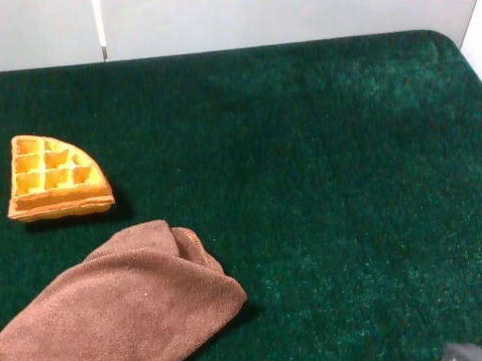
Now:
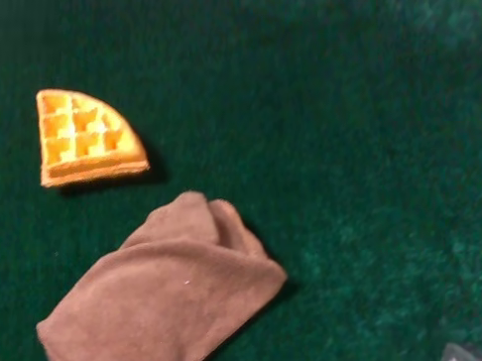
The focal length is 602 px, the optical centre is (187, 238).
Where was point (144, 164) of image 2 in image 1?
[110, 198]
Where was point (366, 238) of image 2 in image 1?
[324, 267]
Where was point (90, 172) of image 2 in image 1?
[57, 205]
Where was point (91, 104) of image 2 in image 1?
[63, 146]
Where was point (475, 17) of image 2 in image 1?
[417, 90]
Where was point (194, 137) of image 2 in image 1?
[160, 182]
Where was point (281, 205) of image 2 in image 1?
[241, 239]
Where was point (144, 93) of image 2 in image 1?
[114, 147]
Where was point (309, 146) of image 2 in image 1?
[269, 190]
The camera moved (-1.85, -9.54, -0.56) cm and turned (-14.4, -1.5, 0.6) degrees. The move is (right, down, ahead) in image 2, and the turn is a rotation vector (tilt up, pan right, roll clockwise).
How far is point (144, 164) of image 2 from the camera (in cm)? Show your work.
Match in image 1: (110, 198)
Lens distortion: small
With the camera's turn undone = (110, 198) rotated by (14.4, 1.5, -0.6) degrees = (121, 41)
Shift in y = 41 − 164 = -123 px
Pixels from centre = 41 − 238 = -197 px
Depth = (focal length × move down − pixels from centre × move ahead) ÷ shift = (602 × (-9.54) − (-197) × (-0.56)) ÷ (-123) = (-5743.08 − 110.32) ÷ (-123) = -5853.4 ÷ (-123) = 47.6 cm
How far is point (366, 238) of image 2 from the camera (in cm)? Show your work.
Match in image 1: (324, 267)
Lens distortion: small
With the camera's turn undone = (324, 267) rotated by (14.4, 1.5, -0.6) degrees = (343, 112)
Shift in y = 112 − 238 = -126 px
Pixels from centre = 112 − 238 = -126 px
Depth = (focal length × move down − pixels from centre × move ahead) ÷ shift = (602 × (-9.54) − (-126) × (-0.56)) ÷ (-126) = (-5743.08 − 70.56) ÷ (-126) = -5813.64 ÷ (-126) = 46.1 cm
